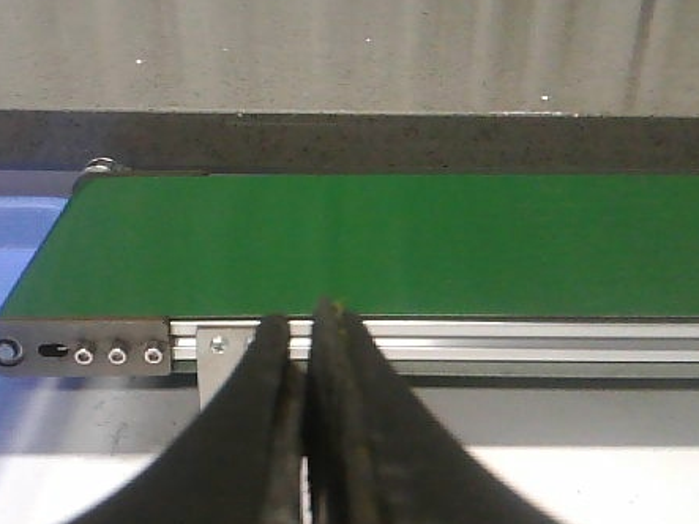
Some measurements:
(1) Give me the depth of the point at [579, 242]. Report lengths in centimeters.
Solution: 40.1 cm
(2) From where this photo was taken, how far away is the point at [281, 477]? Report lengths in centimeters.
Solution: 8.2 cm
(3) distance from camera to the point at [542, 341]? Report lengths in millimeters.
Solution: 345 mm
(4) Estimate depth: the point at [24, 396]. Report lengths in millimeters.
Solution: 384 mm
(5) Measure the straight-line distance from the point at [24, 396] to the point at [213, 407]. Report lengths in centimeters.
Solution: 33.1 cm
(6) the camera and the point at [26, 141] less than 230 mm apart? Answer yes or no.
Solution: No
